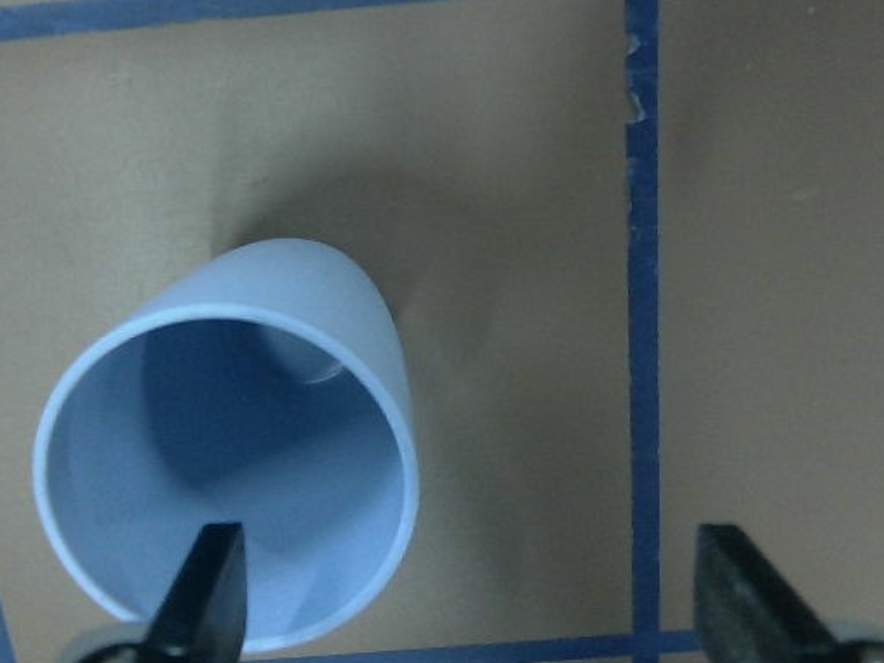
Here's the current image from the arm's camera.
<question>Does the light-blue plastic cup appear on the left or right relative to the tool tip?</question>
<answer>The light-blue plastic cup? left.</answer>
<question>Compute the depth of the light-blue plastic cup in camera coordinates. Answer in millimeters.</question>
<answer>It's about 254 mm away.</answer>
